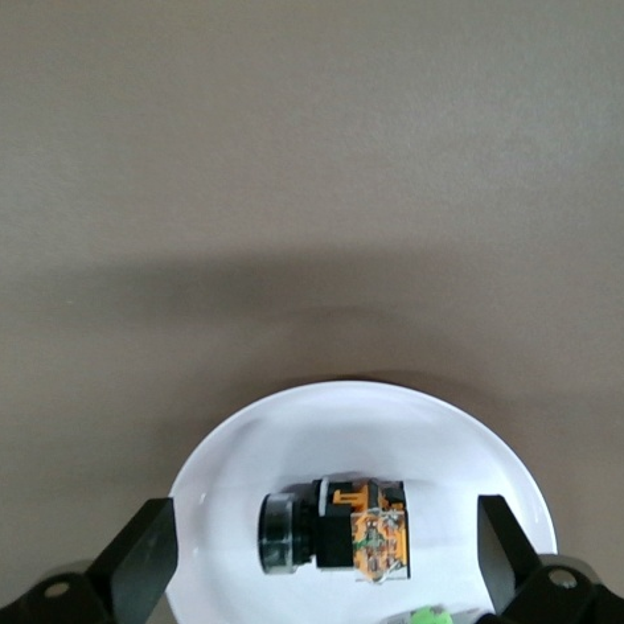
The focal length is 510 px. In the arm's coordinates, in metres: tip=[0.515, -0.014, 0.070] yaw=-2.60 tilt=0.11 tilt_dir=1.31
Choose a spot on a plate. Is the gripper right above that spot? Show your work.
Plate: pixel (302, 435)
Spot straight below the gripper: (347, 417)
Offset right in the image ≈ -0.022 m
Offset up in the image ≈ -0.009 m
Image right, in the arm's axes = (cos(yaw), sin(yaw)) = (cos(-2.60), sin(-2.60)) = (-0.857, -0.516)
Image up, in the arm's axes = (-sin(yaw), cos(yaw)) = (0.516, -0.857)
Move = offset right * image right + offset up * image up = -0.022 * (-0.857, -0.516) + (-0.009) * (0.516, -0.857) = (0.014, 0.019) m
Target = tip + move = (0.515, -0.014) + (0.014, 0.019) = (0.529, 0.005) m
Distance to move = sqrt(0.014^2 + 0.019^2) = 0.024 m
Lined up (within 0.02 m)? 0.024 >= 0.02, so no
